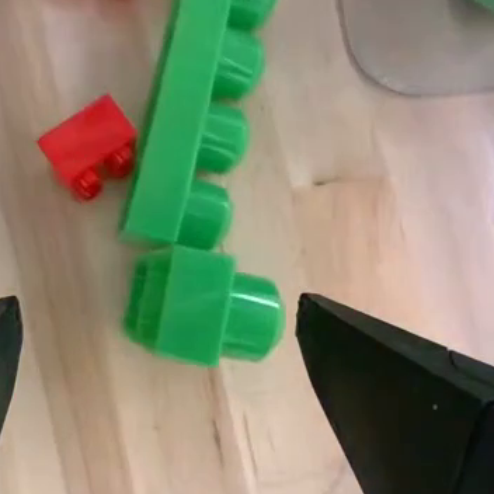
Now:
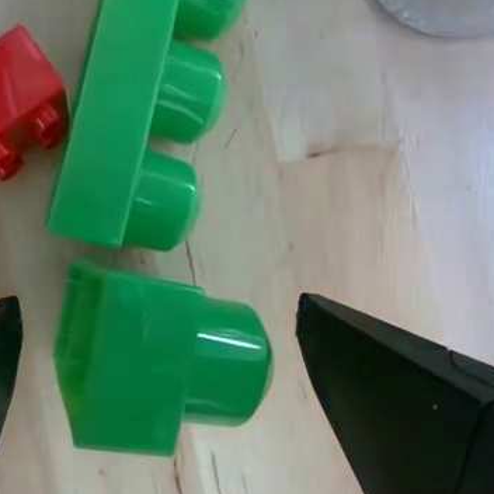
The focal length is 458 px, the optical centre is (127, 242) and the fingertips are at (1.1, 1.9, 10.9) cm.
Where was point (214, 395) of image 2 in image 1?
[242, 335]
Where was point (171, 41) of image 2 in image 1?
[210, 103]
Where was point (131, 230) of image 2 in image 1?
[182, 234]
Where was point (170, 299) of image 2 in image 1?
[213, 266]
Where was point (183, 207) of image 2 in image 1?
[219, 218]
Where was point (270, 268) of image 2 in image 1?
[287, 267]
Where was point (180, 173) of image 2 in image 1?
[217, 194]
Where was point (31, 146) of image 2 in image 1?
[108, 177]
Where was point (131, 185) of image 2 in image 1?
[183, 201]
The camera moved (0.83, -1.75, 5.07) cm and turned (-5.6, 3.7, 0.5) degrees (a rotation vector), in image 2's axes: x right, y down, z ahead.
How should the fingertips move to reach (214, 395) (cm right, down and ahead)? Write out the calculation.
Same point in image 1: (242, 335)
Lens distortion: small
Corrected for the turn = (242, 335) rotated by (5.6, -3.7, -0.5) degrees = (210, 287)
Shift in y = 287 - 395 = -108 px
Pixels from centre = 287 - 242 = 45 px
Depth = (focal length * move down - pixels from centre * move ahead) / shift = (458 * (-1.75) - 45 * 5.07) / (-108) = (-801.5 - 228.15) / (-108) = -1029.65 / (-108) = 9.5 cm
Right of the camera = (x - centre x) * depth / focal length = (214 - 127) * 9.5 / 458 = 1.8 cm
Down from the camera = (y - centre y) * depth / focal length = (395 - 242) * 9.5 / 458 = 3.2 cm
Offset = (right, down, depth) - fingertips = (1.8, 3.2, 9.5) - (1.1, 1.9, 10.9) = (0.7, 1.3, -1.4) cm
Between the fingers? yes
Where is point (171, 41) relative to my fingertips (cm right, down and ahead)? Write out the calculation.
Same point in image 1: (210, 103)
Lens distortion: small
Corrected for the turn = (210, 103) rotated by (5.6, -3.7, -0.5) degrees = (181, 53)
Shift in y = 53 - 41 = 12 px
Pixels from centre = 53 - 242 = -189 px
Depth = (focal length * move down - pixels from centre * move ahead) / shift = (458 * (-1.75) - (-189) * 5.07) / 12 = (-801.5 - (-958.23)) / 12 = 156.73 / 12 = 13.1 cm
Right of the camera = (x - centre x) * depth / focal length = (171 - 127) * 13.1 / 458 = 1.3 cm
Down from the camera = (y - centre y) * depth / focal length = (41 - 242) * 13.1 / 458 = -5.7 cm
Offset = (right, down, depth) - fingertips = (1.3, -5.7, 13.1) - (1.1, 1.9, 10.9) = (0.2, -7.6, 2.2) cm
Between the fingers? no
